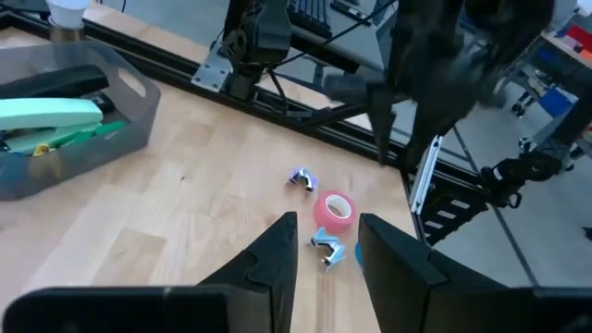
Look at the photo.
Question: What depth does the camera see the loose red tape roll seen at column 335, row 210 at (centimeters)?
Answer: The distance from the camera to the loose red tape roll seen at column 335, row 210 comes out to 45.1 cm.

Question: When you look at this photo, can you tell me which of the two, the mint-green stapler seen at column 46, row 113 or the spot at pixel column 158, row 15, is positioned farther away from the camera that took it?
Answer: Measured from the camera, the farther of the mint-green stapler seen at column 46, row 113 and the spot at pixel column 158, row 15 is the spot at pixel column 158, row 15.

Question: Camera-to-spot at pixel column 349, row 320 range (centimeters)?
Answer: Measured from the camera, the spot at pixel column 349, row 320 is 35.8 cm away.

Question: How far from the camera would you say the spot at pixel column 259, row 55 is (centimeters)?
Answer: The spot at pixel column 259, row 55 lies at roughly 46.9 cm from the camera.

